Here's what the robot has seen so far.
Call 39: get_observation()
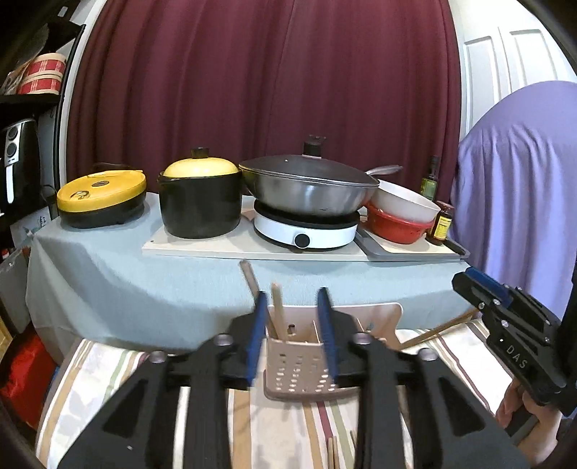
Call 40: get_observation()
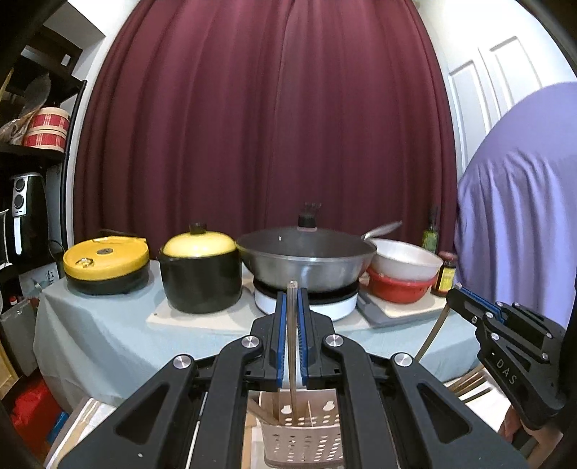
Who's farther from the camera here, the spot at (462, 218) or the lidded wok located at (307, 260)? The spot at (462, 218) is the more distant one.
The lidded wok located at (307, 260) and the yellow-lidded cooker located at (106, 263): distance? Roughly 0.500 m.
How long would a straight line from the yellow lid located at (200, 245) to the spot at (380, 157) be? 0.770 m
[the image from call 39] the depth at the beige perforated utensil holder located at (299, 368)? Maybe 0.234 m.
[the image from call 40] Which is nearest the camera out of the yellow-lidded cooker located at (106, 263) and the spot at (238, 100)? The yellow-lidded cooker located at (106, 263).
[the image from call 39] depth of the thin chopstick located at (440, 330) 0.204 m from the camera.
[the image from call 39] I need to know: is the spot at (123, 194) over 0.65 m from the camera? Nope.
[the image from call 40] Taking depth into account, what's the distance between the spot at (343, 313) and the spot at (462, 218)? Roughly 0.682 m in a straight line.
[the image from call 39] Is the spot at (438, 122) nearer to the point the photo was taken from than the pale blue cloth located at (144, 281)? Nope.
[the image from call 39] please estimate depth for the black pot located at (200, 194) Roughly 0.432 m from the viewpoint.
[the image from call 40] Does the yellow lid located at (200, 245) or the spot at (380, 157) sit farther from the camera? I'd go with the spot at (380, 157).
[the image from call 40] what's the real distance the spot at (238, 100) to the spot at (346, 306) Best guess: 0.827 m.
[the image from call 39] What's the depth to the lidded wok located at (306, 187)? The camera is 0.384 m from the lidded wok located at (306, 187).
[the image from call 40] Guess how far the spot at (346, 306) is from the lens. Somewhere near 0.451 m.
